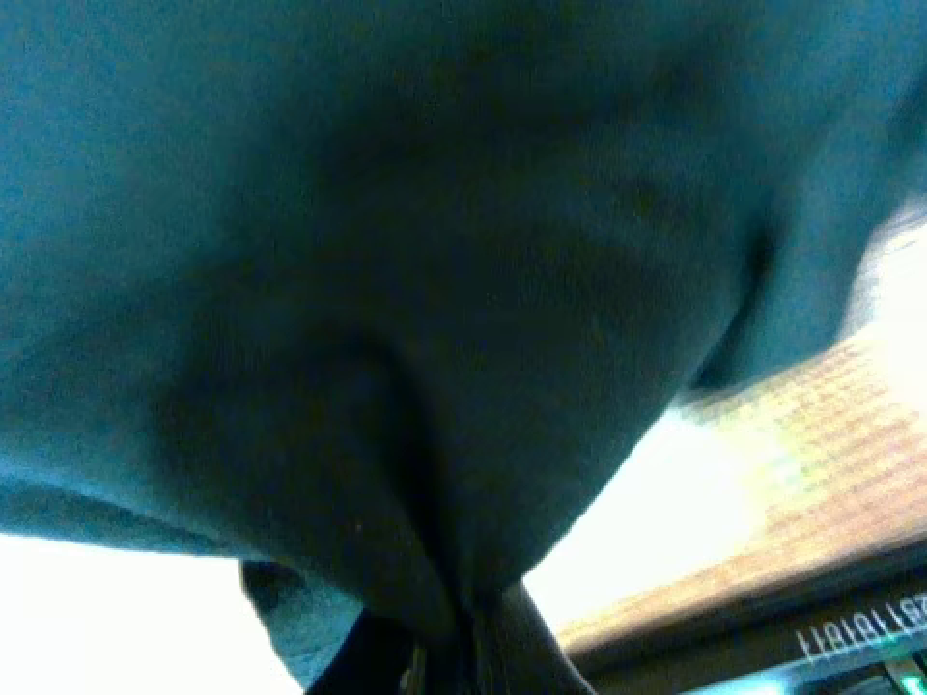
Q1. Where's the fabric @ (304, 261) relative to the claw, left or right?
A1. Pretty sure it's left.

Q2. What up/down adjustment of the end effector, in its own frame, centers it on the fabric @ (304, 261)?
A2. Nudge it 0.031 m up.

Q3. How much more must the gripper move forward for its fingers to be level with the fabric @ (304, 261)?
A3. 0.060 m along the approach axis.

